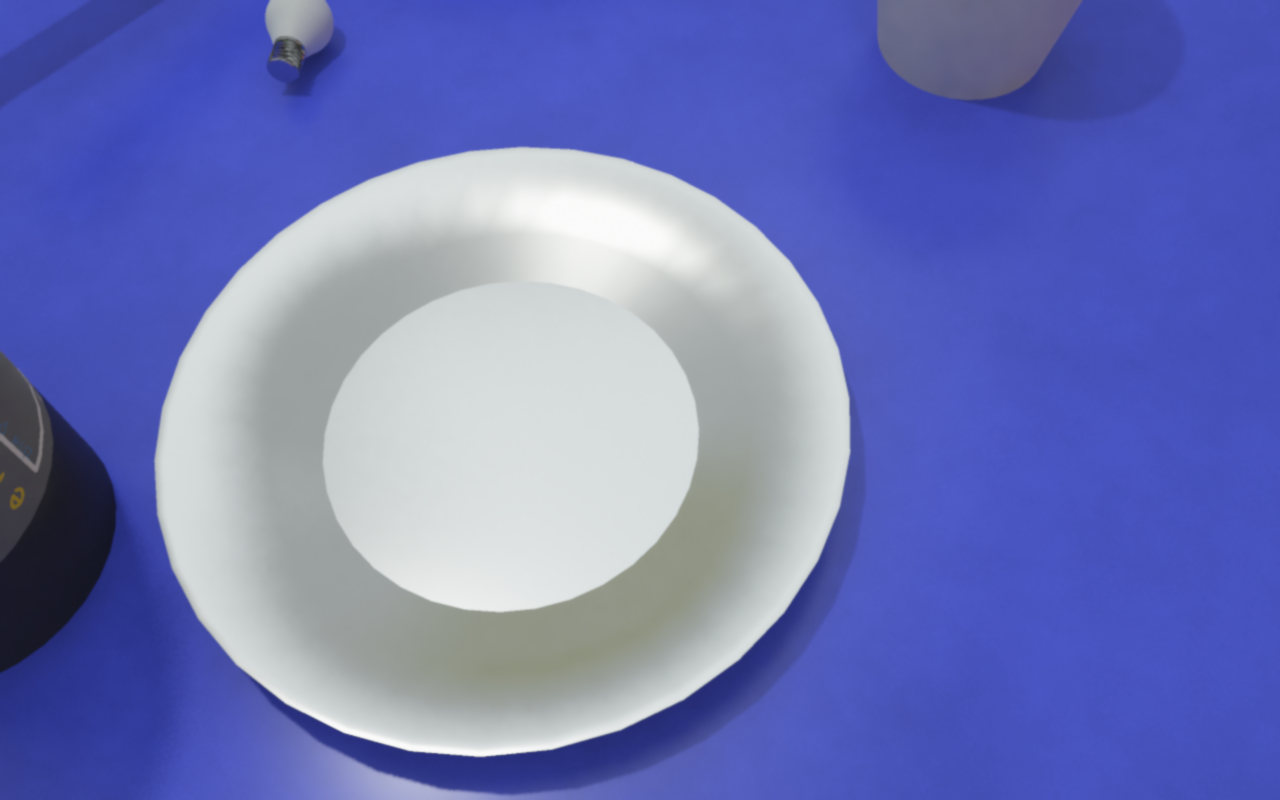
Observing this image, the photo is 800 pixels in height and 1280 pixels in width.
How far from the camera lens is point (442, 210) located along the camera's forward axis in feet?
1.203

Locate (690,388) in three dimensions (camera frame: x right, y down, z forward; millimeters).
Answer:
(16, -4, 342)

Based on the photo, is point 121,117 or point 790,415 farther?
point 121,117

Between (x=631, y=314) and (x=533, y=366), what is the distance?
0.119ft

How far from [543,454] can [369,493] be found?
52 millimetres

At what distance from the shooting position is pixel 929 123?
0.403 m

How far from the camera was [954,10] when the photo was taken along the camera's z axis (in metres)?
0.369

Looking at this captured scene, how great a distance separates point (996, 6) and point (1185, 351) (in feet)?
0.417

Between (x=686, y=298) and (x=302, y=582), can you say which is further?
(x=686, y=298)

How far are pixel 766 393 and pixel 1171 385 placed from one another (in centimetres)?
12.8

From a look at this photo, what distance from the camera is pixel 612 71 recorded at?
0.419m

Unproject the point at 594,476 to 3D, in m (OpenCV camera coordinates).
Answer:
(-0.013, 0.023, 0.328)

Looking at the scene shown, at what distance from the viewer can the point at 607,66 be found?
42.1cm

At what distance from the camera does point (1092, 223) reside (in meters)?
0.378

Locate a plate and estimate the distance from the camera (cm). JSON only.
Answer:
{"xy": [502, 451], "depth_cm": 33.2}

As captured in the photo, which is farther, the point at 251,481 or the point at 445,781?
the point at 251,481

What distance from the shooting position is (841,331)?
14.06 inches

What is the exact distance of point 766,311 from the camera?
1.121ft
